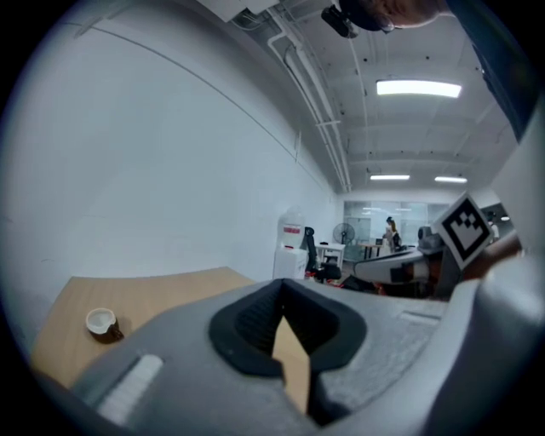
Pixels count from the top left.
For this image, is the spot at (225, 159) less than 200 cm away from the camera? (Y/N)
Y
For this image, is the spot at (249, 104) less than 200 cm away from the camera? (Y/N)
Y
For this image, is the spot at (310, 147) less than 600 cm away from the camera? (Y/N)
Y
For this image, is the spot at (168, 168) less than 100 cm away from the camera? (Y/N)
Y
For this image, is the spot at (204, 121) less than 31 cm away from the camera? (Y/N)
N
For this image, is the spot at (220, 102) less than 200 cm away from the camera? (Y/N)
Y
